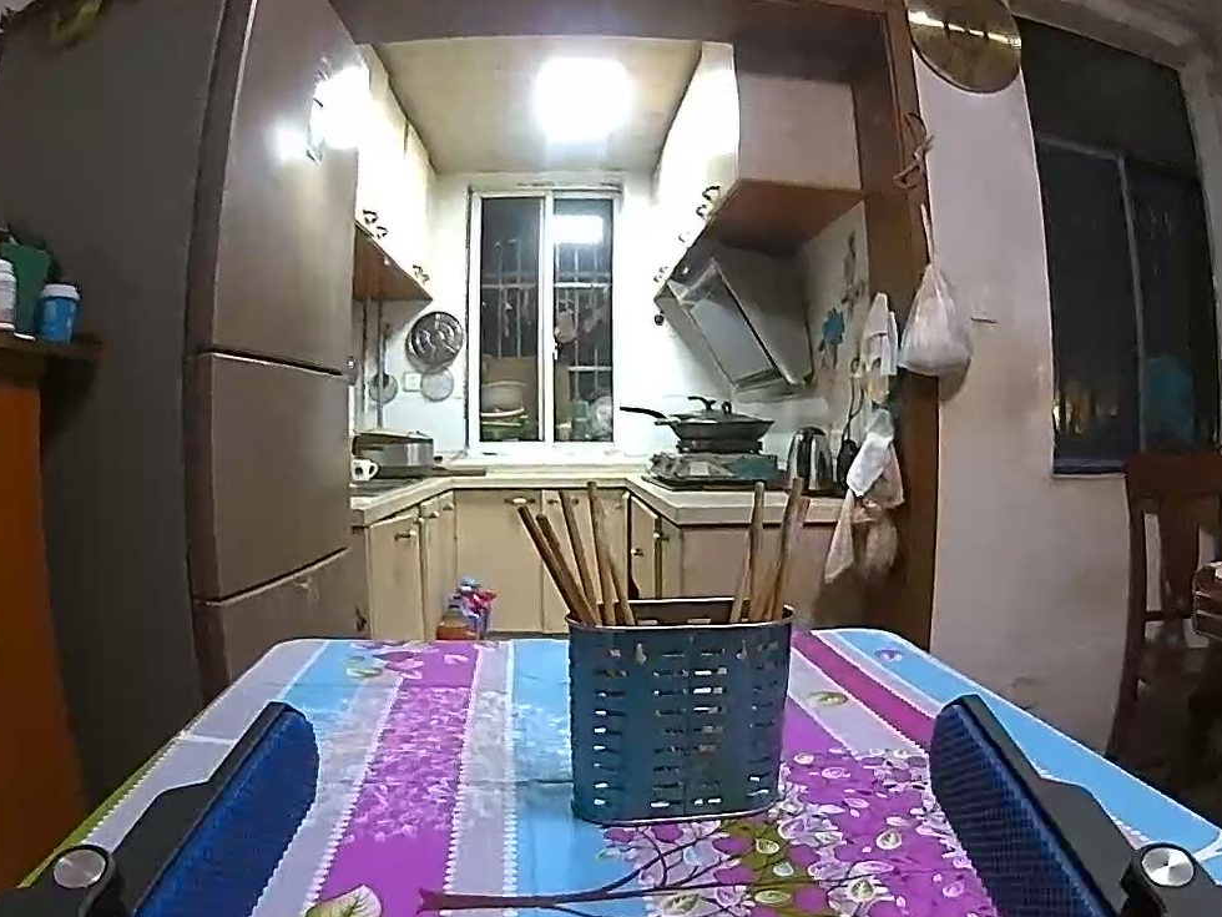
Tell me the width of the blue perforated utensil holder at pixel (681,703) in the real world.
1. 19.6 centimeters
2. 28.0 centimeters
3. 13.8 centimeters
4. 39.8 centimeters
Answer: 3. 13.8 centimeters
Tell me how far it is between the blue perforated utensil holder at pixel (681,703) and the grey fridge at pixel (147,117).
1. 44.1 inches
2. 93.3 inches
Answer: 1. 44.1 inches
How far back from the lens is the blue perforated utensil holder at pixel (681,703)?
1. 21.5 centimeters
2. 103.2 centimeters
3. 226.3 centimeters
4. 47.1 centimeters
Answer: 4. 47.1 centimeters
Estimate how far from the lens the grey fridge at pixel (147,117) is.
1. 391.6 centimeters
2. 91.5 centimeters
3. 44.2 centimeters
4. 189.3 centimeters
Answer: 2. 91.5 centimeters
